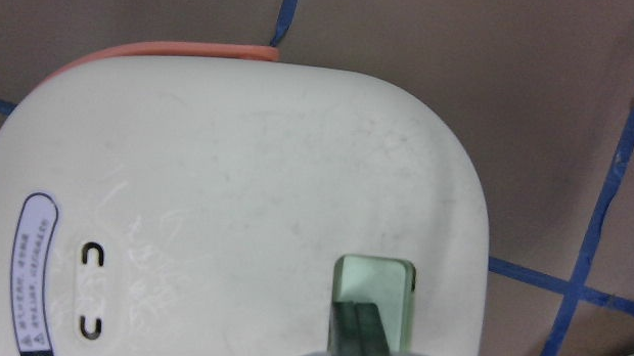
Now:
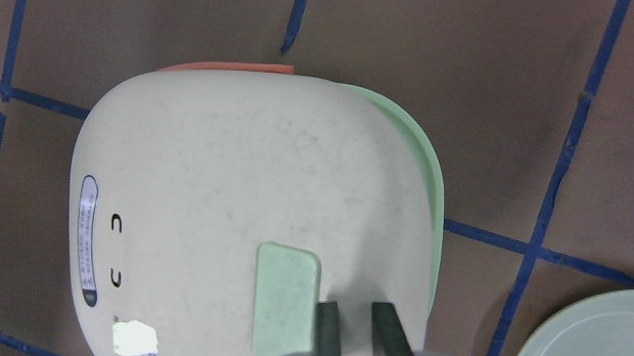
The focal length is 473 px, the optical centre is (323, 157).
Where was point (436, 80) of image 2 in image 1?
[456, 81]
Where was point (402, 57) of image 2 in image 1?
[416, 53]
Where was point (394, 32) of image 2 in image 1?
[406, 23]
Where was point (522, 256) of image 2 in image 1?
[561, 296]
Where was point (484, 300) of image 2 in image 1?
[514, 350]
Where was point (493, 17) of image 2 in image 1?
[526, 6]
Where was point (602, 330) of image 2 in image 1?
out of view
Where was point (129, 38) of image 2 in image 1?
[91, 28]
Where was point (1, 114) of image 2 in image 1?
out of view
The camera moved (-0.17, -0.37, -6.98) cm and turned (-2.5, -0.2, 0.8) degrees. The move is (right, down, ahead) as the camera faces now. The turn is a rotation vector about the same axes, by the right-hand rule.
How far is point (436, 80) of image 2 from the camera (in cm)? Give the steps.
In image 1: (456, 81)
Lens distortion: small
Without the rotation = (456, 81) rotated by (2.5, 0.2, -0.8) degrees = (458, 58)
Disparity in x = 458 − 436 = 22 px
Pixels from centre = 458 − 323 = 135 px
Depth = (focal length × move right − pixels from centre × move ahead) ÷ disparity = (473 × (-0.17) − 135 × (-6.98)) ÷ 22 = (-80.41 − (-942.3)) ÷ 22 = 861.89 ÷ 22 = 39.2 cm
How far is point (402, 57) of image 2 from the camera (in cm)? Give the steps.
In image 1: (416, 53)
Lens distortion: small
Without the rotation = (416, 53) rotated by (2.5, 0.2, -0.8) degrees = (417, 30)
Disparity in y = 30 − 57 = -27 px
Pixels from centre = 30 − 157 = -127 px
Depth = (focal length × move down − pixels from centre × move ahead) ÷ disparity = (473 × (-0.37) − (-127) × (-6.98)) ÷ (-27) = (-175.01 − 886.46) ÷ (-27) = -1061.47 ÷ (-27) = 39.3 cm
